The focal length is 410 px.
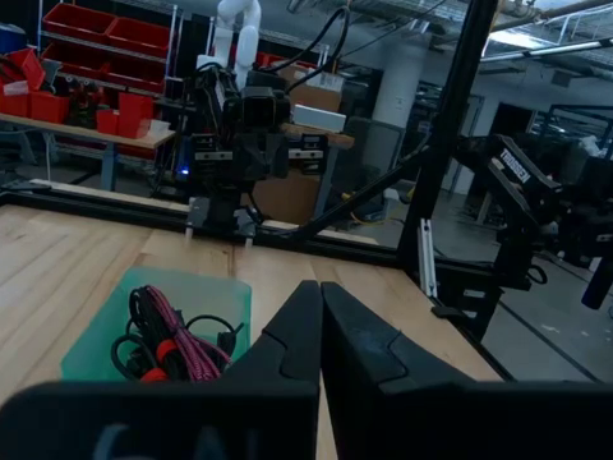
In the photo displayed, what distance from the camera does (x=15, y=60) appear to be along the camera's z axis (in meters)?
2.112

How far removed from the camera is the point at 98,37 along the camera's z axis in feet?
11.470

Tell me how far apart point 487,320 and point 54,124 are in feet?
7.133

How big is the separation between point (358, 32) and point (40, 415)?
18.478 ft

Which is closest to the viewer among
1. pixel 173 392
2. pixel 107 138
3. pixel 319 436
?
pixel 173 392

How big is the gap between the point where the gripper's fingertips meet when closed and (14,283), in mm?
488

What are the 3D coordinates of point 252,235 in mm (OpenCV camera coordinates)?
(-100, 11, 757)

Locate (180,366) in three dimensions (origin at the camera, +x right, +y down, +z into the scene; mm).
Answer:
(-98, 106, 317)

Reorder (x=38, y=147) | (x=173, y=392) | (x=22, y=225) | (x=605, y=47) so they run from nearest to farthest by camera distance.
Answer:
1. (x=173, y=392)
2. (x=22, y=225)
3. (x=38, y=147)
4. (x=605, y=47)

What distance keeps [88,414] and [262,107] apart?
0.557 meters

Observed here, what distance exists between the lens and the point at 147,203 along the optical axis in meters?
0.820

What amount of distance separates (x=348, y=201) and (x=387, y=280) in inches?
6.62

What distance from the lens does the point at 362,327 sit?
7.8 cm

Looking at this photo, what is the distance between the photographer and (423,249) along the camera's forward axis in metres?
0.784

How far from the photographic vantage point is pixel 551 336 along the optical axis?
290.1 centimetres

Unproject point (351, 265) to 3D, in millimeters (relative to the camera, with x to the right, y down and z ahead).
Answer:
(85, 67, 791)

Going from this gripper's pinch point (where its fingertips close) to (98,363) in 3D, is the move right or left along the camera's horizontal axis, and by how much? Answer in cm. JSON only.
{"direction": "left", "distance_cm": 19.0}

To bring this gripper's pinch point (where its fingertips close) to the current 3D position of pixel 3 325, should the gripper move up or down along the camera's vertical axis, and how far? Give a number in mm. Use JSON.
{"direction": "down", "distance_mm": 72}

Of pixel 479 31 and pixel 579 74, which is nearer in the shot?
pixel 479 31

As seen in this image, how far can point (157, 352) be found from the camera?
333 mm

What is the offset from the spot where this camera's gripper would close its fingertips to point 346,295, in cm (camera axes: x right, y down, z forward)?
(0.5, -0.5, -1.4)

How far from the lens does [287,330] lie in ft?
0.250

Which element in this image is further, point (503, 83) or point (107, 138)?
point (503, 83)

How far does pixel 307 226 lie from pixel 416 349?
727 mm

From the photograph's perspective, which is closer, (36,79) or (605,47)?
(36,79)

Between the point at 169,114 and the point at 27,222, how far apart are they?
3051 mm

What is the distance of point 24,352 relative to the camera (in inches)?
13.98
